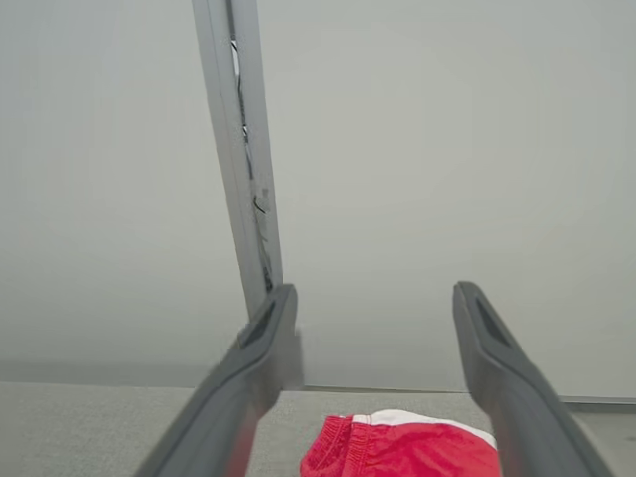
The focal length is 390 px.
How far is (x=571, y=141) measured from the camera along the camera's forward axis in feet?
1.652

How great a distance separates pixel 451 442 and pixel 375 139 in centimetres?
39.3

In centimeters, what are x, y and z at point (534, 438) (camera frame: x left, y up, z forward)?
(-3.5, -3.2, 5.9)

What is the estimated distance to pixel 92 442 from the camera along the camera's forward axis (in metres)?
0.394

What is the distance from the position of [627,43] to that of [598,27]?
46 mm

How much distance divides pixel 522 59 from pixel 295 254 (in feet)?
1.461

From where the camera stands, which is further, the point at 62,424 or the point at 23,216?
the point at 23,216

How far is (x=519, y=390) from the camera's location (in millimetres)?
67

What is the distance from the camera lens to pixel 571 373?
70.8 centimetres

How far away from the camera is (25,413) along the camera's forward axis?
432 millimetres

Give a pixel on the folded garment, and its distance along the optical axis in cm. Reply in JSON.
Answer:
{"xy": [403, 466], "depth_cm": 32.2}

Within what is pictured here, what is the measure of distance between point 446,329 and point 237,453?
0.684 m

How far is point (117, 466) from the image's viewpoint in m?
0.368

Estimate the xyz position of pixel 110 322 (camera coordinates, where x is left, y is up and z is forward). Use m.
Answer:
(0.377, -0.156, 0.771)

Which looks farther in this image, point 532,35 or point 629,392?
point 629,392

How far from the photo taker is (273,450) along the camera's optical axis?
373mm

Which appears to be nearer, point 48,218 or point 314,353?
point 48,218

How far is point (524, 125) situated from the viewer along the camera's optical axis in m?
0.506
